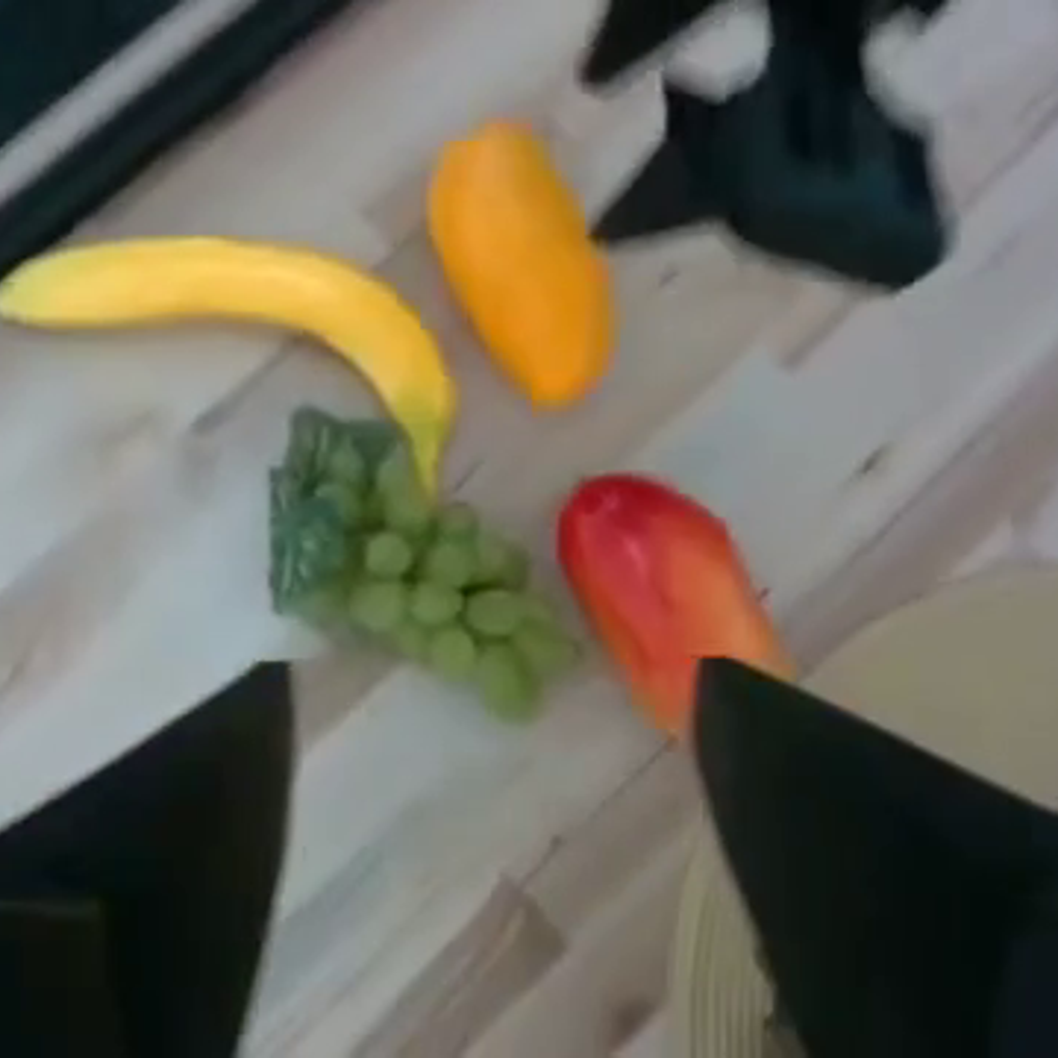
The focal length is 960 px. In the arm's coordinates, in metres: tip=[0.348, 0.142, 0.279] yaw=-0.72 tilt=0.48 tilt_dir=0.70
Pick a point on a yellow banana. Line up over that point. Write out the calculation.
Yellow banana: pixel (145, 280)
Spot straight below the gripper: (380, 677)
Gap right in the image ≈ -0.094 m
Gap up in the image ≈ 0.154 m
Image right, in the arm's axes = (cos(yaw), sin(yaw)) = (cos(-0.72), sin(-0.72)) = (0.752, -0.659)
Image up, in the arm's axes = (-sin(yaw), cos(yaw)) = (0.659, 0.752)
Move = gap right · image right + gap up · image up = -0.094 · (0.752, -0.659) + 0.154 · (0.659, 0.752) = (0.031, 0.178) m
New position = tip + move = (0.348, 0.142) + (0.031, 0.178) = (0.379, 0.320) m
Length of the move = √(0.031² + 0.178²) = 0.181 m
Lined up before the move (within 0.02 m)? 0.181 ≥ 0.02, so no
